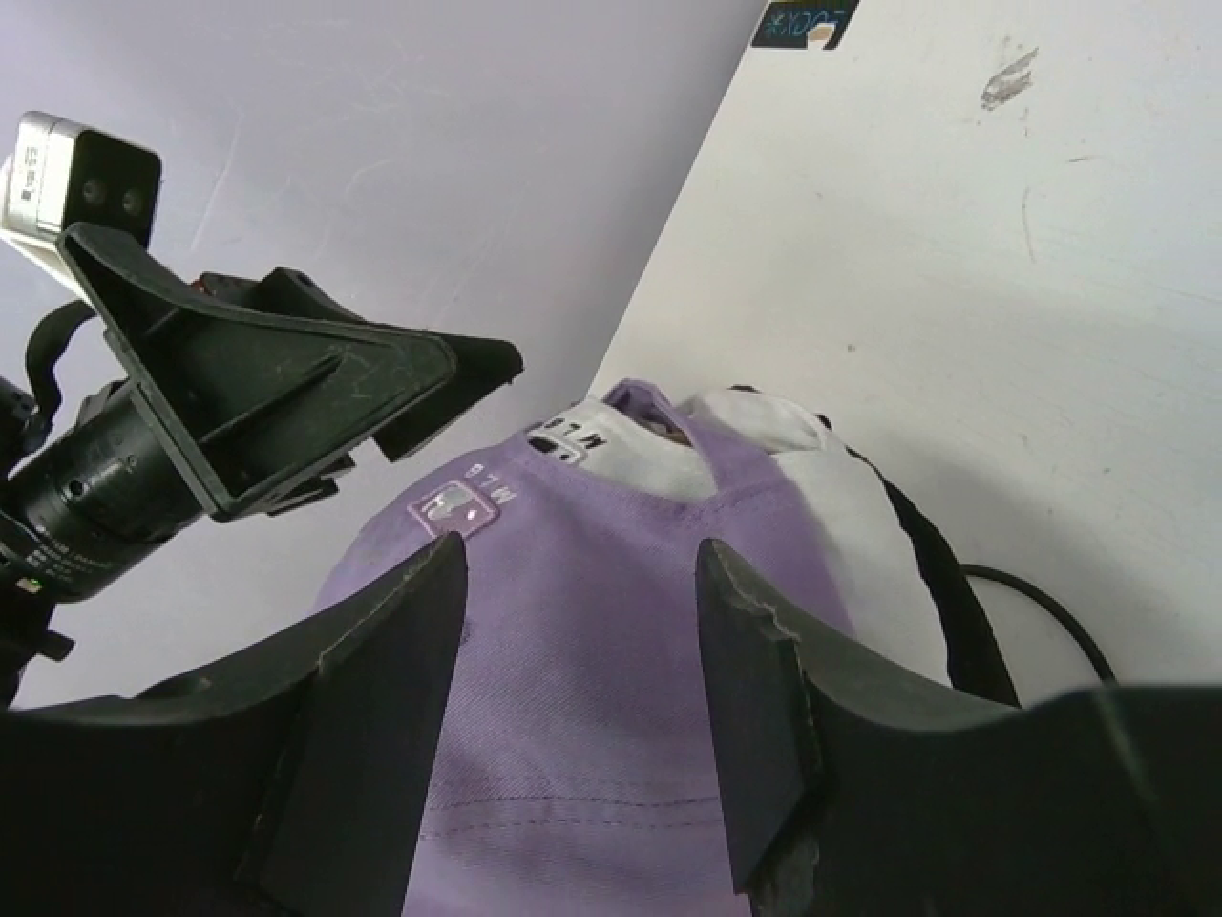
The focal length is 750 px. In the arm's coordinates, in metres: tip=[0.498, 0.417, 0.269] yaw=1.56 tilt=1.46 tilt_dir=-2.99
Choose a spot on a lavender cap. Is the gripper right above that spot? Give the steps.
Lavender cap: pixel (573, 726)
Where the gripper would land: (1139, 698)
Gap right in the image ≈ -0.022 m
Gap up in the image ≈ -0.029 m
Image right, in the arm's axes = (cos(yaw), sin(yaw)) = (cos(1.56), sin(1.56)) = (0.011, 1.000)
Image up, in the arm's axes = (-sin(yaw), cos(yaw)) = (-1.000, 0.011)
Move = gap right × image right + gap up × image up = -0.022 × (0.011, 1.000) + (-0.029) × (-1.000, 0.011) = (0.029, -0.022) m
Target = tip + move = (0.498, 0.417) + (0.029, -0.022) = (0.527, 0.395) m
Distance to move = √(0.029² + (-0.022)²) = 0.036 m
Lined up (within 0.02 m)? 0.036 ≥ 0.02, so no
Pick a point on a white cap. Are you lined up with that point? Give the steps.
White cap: pixel (850, 526)
Where the gripper would land: (1139, 698)
Gap right in the image ≈ 0.013 m, after correcting for the viewing angle (in raw pixels, the point is left of the landing spot)
Gap up in the image ≈ 0.019 m
Image right, in the arm's axes = (cos(yaw), sin(yaw)) = (cos(1.56), sin(1.56)) = (0.011, 1.000)
Image up, in the arm's axes = (-sin(yaw), cos(yaw)) = (-1.000, 0.011)
Move = gap right × image right + gap up × image up = 0.013 × (0.011, 1.000) + 0.019 × (-1.000, 0.011) = (-0.019, 0.013) m
Target = tip + move = (0.498, 0.417) + (-0.019, 0.013) = (0.479, 0.430) m
Distance to move = √((-0.019)² + 0.013²) = 0.023 m
Lined up (within 0.02 m)? 0.023 ≥ 0.02, so no
